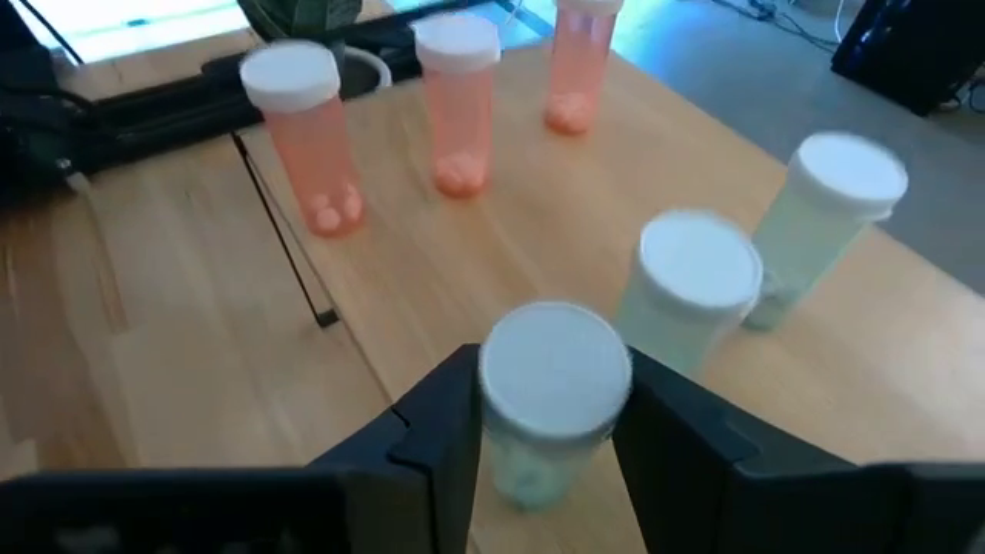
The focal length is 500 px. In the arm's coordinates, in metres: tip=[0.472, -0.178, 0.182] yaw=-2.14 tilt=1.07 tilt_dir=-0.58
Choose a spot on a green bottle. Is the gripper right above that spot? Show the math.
Green bottle: pixel (551, 397)
Where the gripper would land: (550, 362)
Gap right in the image ≈ -0.002 m
Gap up in the image ≈ -0.017 m
Image right, in the arm's axes = (cos(yaw), sin(yaw)) = (cos(-2.14), sin(-2.14)) = (-0.539, -0.842)
Image up, in the arm's axes = (-sin(yaw), cos(yaw)) = (0.842, -0.539)
Move = gap right * image right + gap up * image up = -0.002 * (-0.539, -0.842) + (-0.017) * (0.842, -0.539) = (-0.013, 0.011) m
Target = tip + move = (0.472, -0.178) + (-0.013, 0.011) = (0.459, -0.167) m
Length of the move = sqrt((-0.013)^2 + 0.011^2) = 0.017 m
Lined up (within 0.02 m)? 0.017 < 0.02, so yes
